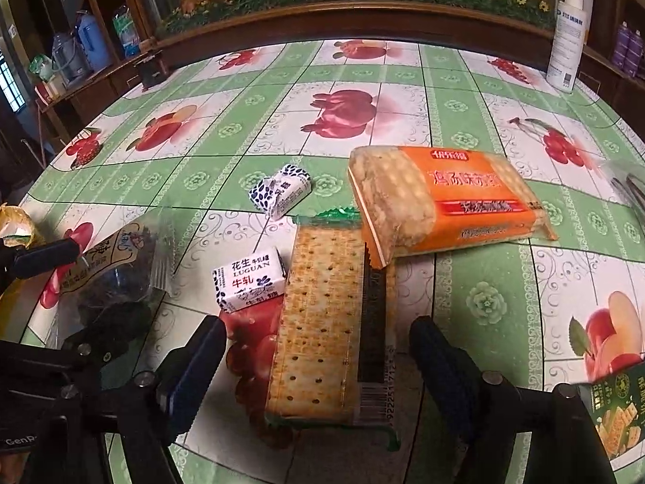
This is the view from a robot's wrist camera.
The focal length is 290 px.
Looking at the peanut nougat box seen at (248,279), how wide is it (centimeters)? Just the number.
Answer: 2.3
In the actual world, the orange biscuit pack seen at (442,196) is how far from the peanut nougat box seen at (248,279) (centimeters)? Just the number.
Answer: 9.4
Please report the distance between the lens and the peanut nougat box seen at (248,279). [centimeters] Just the number.
Answer: 12.7
